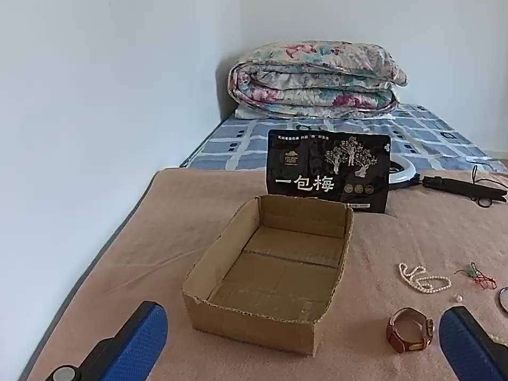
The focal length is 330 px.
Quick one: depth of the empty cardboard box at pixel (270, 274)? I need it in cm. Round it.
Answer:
47 centimetres
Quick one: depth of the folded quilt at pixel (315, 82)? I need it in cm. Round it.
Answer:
128 centimetres
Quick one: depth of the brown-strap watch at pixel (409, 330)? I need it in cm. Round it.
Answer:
38 centimetres
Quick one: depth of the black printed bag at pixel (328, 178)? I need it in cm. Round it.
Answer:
63 centimetres
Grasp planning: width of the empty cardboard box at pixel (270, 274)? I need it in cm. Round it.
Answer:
19 centimetres
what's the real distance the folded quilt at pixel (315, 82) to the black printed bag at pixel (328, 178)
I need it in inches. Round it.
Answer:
32 inches
